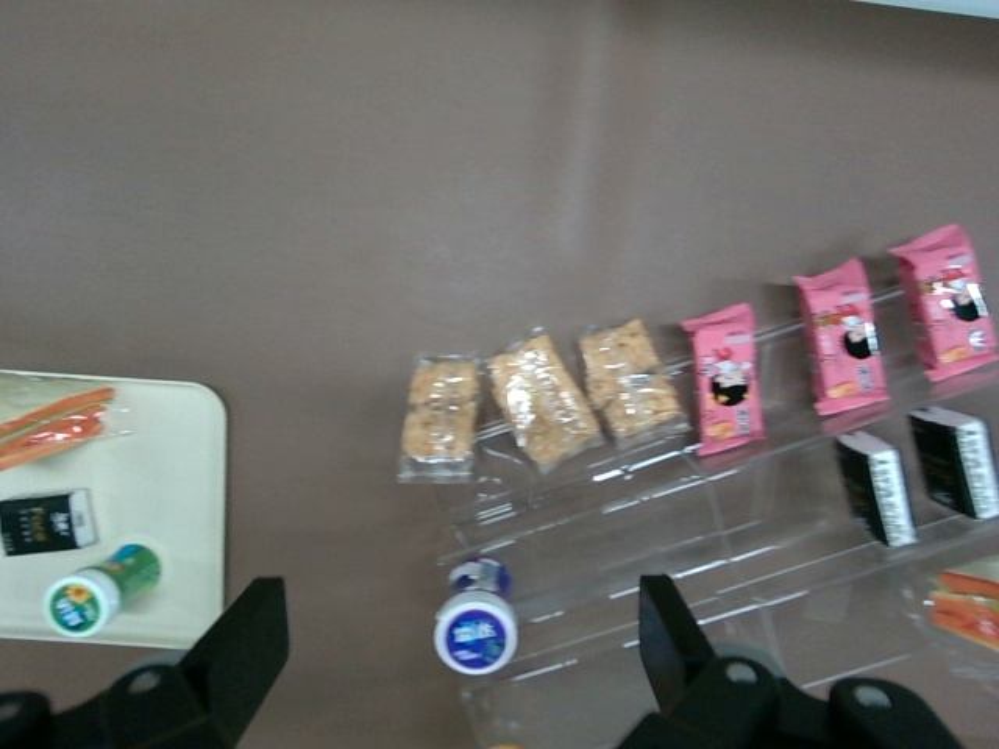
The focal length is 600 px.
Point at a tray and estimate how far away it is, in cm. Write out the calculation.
Location: (153, 479)
Endpoints: (110, 643), (114, 377)
Size in the image = sqrt((114 - 110)^2 + (643 - 377)^2) = 266 px
Real size ≈ 26.8 cm
Distance = focal length * real size / size in the image = 600 * 26.8 / 266 = 60.5 cm
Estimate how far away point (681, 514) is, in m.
0.579
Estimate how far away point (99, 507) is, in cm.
58.5
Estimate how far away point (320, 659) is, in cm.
59.8
